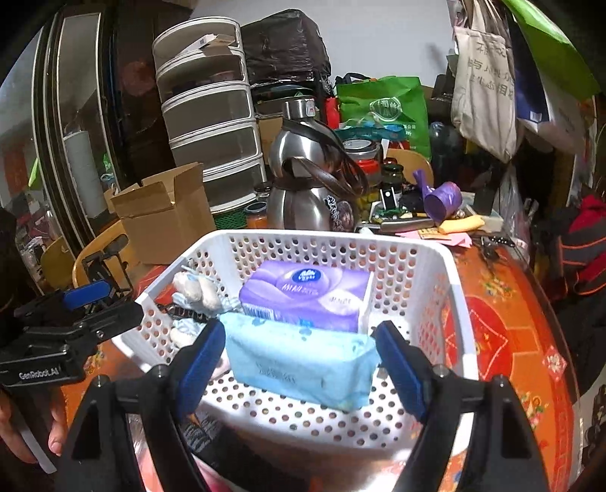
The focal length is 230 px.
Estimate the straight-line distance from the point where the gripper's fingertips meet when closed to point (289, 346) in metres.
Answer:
0.059

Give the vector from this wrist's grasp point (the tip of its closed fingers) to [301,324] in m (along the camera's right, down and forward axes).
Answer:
(0.000, 0.018, 0.064)

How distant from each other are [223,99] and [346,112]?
25.05 inches

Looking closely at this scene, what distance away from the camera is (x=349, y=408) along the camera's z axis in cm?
18.8

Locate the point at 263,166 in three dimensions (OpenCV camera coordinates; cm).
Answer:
(-9.9, -25.4, 58.9)

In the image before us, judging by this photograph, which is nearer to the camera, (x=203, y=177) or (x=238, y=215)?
(x=203, y=177)

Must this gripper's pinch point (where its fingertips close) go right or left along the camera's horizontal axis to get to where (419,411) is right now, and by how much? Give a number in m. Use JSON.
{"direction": "right", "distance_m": 0.041}

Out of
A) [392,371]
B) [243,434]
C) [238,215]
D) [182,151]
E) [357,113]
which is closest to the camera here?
[392,371]

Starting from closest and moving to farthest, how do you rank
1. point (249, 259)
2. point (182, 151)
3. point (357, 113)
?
1. point (249, 259)
2. point (182, 151)
3. point (357, 113)

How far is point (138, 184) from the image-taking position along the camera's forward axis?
0.495 metres

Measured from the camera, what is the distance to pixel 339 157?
0.325 m

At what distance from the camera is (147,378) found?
6.4 cm

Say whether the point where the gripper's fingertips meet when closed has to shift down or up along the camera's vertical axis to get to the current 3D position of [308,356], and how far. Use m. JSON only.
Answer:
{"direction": "down", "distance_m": 0.039}

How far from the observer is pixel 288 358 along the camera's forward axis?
0.179 m

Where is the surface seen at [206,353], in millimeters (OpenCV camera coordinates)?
(-41, 41, 90)

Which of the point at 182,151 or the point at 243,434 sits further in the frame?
the point at 182,151

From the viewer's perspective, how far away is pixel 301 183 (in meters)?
0.342

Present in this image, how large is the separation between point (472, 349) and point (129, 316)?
0.228m

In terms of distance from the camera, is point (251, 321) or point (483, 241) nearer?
point (251, 321)

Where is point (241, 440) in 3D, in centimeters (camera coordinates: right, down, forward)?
(-5.7, 17.8, 17.4)

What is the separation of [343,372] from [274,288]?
3.90 inches

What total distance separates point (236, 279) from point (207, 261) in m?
0.058

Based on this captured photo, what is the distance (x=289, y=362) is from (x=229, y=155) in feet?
1.566

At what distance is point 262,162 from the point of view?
58.5 centimetres

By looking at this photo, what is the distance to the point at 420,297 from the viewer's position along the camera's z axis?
9.49 inches

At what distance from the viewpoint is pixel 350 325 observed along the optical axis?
0.588 feet

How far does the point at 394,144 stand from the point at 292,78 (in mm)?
488
